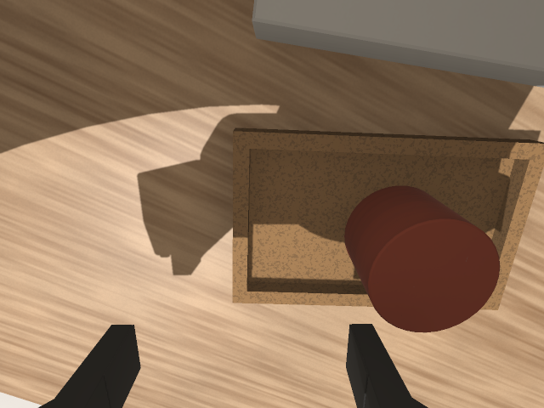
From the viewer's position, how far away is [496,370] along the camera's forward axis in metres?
0.186

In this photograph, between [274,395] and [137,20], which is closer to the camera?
[137,20]

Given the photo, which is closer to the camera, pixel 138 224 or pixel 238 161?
pixel 238 161

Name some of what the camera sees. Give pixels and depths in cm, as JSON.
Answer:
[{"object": "cylinder", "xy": [420, 259], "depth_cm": 11.4}, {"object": "tray", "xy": [333, 185], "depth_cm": 14.6}]

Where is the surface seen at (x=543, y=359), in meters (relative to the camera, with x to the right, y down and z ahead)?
(0.149, 0.086, 0.184)

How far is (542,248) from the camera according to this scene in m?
0.161

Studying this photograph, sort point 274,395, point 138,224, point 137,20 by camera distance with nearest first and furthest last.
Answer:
point 137,20 → point 138,224 → point 274,395

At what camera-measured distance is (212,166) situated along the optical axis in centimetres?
14.6

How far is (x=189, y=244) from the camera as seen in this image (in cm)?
15.8

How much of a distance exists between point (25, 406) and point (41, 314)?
0.221 feet

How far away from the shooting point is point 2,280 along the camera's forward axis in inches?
6.44

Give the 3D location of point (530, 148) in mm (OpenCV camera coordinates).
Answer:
(103, -22, 134)

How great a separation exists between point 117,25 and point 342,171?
10.5 centimetres

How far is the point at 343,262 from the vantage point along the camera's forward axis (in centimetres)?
15.9

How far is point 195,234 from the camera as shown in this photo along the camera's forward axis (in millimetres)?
157

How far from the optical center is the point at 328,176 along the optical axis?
14.5 cm

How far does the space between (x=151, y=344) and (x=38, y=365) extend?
0.209 feet

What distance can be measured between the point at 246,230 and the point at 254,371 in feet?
0.297
